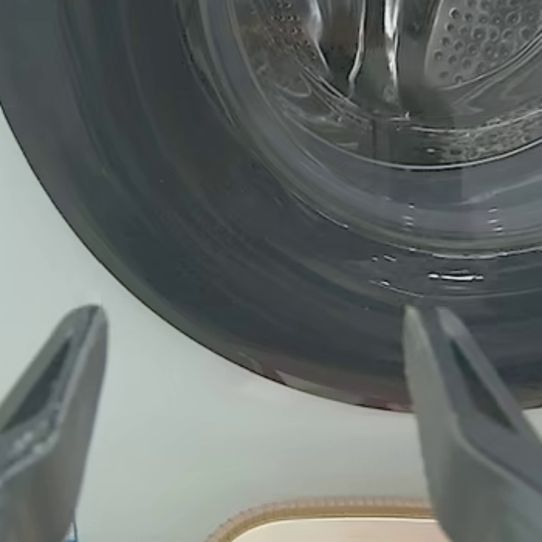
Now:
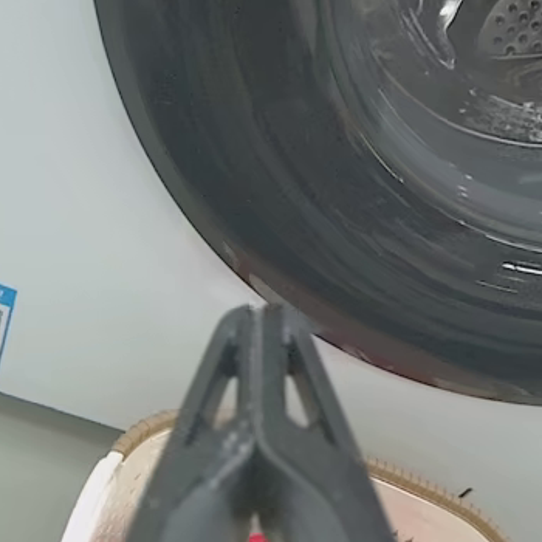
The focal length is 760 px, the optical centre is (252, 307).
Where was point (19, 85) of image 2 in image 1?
[4, 271]
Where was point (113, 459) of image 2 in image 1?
out of view
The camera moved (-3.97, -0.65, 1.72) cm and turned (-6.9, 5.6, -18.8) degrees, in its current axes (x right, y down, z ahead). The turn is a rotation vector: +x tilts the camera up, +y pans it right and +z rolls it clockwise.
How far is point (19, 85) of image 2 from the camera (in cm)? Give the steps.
Match in image 1: (4, 271)
Lens distortion: small
Corrected for the turn = (4, 271) rotated by (6.9, -5.6, 18.8) degrees = (-44, 81)
Disparity in x = -44 − 19 = -63 px
Pixels from centre = -44 − 252 = -296 px
Depth = (focal length × move right − pixels from centre × move ahead) ÷ disparity = (760 × (-3.97) − (-296) × 1.72) ÷ (-63) = (-3017.2 − (-509.12)) ÷ (-63) = -2508.08 ÷ (-63) = 39.8 cm
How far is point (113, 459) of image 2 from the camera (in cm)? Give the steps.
Match in image 1: out of view, so can't triangulate
Depth by eye ≈ 45.2 cm
